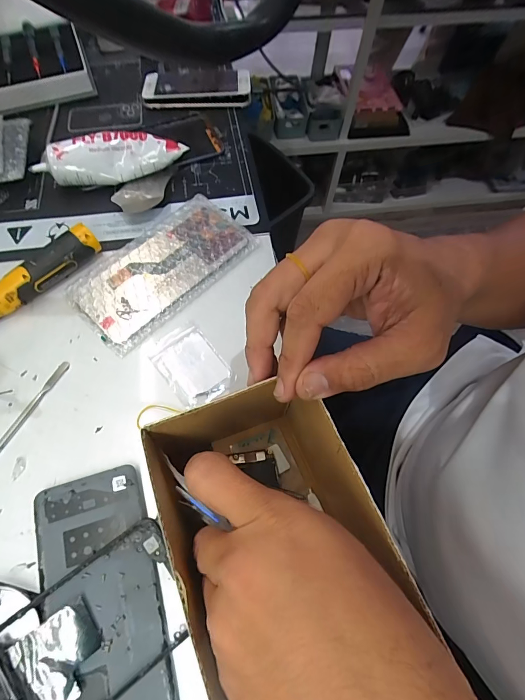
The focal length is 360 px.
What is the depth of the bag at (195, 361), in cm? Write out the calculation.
Edges: (167, 335), (216, 397)
Actual size ≈ 6.7 cm
Apparent size = √((216 - 167)² + (397 - 335)²) = 79 px
Depth = focal length × actual size / apparent size = 360 × 6.7 / 79 = 30.5 cm
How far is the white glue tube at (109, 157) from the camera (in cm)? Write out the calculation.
Edges: (32, 165), (179, 157)
Actual size ≈ 15.7 cm
Apparent size = √((179 - 32)² + (165 - 157)²) = 147 px
Depth = focal length × actual size / apparent size = 360 × 15.7 / 147 = 38.4 cm
